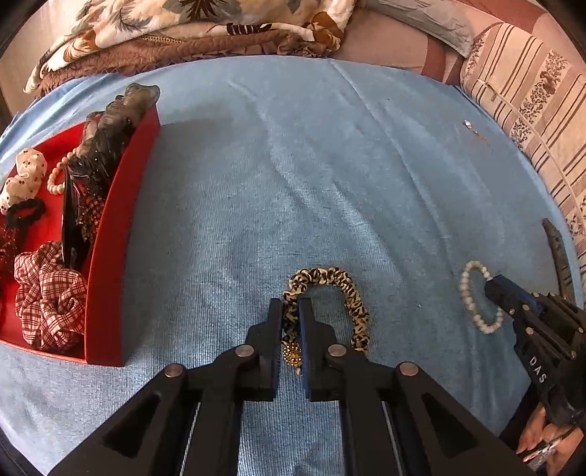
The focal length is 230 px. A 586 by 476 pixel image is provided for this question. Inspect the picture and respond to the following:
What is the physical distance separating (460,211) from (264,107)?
23.7 centimetres

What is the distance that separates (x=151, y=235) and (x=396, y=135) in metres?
0.27

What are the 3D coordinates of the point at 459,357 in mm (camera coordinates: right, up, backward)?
(118, -83, -115)

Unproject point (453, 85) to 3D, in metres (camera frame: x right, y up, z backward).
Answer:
(0.486, 0.468, -0.458)

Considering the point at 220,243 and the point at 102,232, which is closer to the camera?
the point at 102,232

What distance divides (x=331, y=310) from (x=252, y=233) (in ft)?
0.23

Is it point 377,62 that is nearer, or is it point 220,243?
point 220,243

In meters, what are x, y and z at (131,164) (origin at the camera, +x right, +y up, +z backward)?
(-0.122, 0.057, -0.137)

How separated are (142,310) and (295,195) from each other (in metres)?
0.13

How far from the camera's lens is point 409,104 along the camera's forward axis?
293mm

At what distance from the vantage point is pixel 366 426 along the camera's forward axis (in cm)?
4.2

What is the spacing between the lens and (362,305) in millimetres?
126

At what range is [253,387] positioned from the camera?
6.4 cm

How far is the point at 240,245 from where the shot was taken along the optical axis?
14.3 centimetres

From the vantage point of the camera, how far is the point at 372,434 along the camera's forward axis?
0.04m

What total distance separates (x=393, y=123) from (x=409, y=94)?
0.524ft

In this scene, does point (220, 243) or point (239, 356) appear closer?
point (239, 356)

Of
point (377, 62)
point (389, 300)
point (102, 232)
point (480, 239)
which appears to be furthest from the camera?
point (377, 62)

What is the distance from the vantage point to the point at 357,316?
0.12m

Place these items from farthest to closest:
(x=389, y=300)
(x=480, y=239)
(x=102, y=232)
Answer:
(x=480, y=239) → (x=389, y=300) → (x=102, y=232)

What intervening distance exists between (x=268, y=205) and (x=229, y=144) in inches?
3.10

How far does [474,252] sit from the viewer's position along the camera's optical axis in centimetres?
16.4

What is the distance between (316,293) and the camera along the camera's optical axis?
0.13 meters
